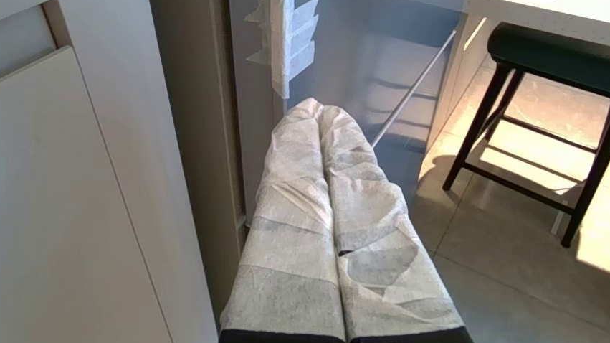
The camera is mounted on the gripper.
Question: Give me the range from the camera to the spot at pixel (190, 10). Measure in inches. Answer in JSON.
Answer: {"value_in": 13.2}

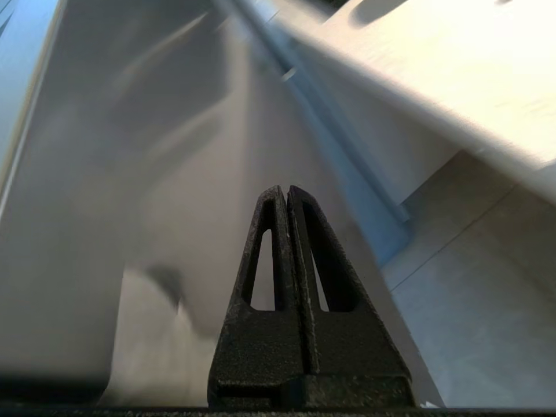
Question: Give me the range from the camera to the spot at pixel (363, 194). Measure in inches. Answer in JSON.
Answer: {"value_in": 39.1}

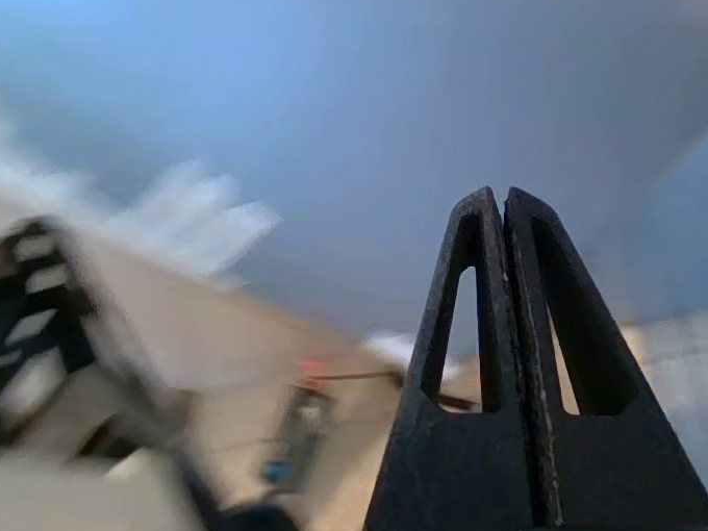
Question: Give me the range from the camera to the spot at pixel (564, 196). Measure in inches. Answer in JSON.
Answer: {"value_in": 29.0}

